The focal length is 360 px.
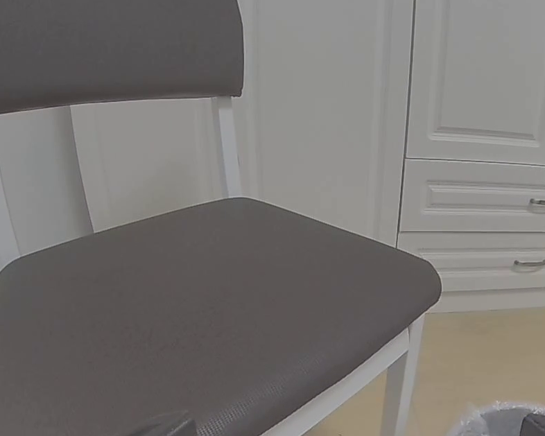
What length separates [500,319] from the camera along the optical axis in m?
0.864

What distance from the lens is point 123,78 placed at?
0.446 meters

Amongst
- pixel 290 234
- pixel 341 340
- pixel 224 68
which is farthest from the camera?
pixel 224 68

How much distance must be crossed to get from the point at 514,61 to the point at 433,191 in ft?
1.194

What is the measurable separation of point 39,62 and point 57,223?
0.839 meters

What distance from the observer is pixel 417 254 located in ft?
2.834

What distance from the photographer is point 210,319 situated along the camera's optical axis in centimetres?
26.8

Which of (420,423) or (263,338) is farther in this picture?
(420,423)

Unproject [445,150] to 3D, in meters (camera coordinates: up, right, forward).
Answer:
(0.161, 0.391, 0.760)

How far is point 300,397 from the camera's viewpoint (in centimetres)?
20.9

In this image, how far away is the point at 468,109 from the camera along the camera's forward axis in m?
0.720

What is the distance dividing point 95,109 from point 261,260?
0.694 meters

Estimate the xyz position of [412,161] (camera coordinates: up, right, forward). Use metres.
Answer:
(0.134, 0.315, 0.775)

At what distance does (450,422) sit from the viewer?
23.12 inches

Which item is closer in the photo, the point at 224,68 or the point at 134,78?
the point at 134,78

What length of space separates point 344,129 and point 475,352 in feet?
2.070

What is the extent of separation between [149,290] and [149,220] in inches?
7.42

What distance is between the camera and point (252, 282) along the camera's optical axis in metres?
0.319

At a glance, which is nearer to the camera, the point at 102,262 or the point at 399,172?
the point at 102,262

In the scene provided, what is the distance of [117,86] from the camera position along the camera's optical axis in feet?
1.463

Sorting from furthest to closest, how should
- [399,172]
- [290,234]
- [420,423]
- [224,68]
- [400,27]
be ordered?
[399,172] → [400,27] → [420,423] → [224,68] → [290,234]

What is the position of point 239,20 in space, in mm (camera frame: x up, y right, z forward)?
(300, -59, 522)

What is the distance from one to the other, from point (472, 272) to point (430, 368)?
29.9 centimetres
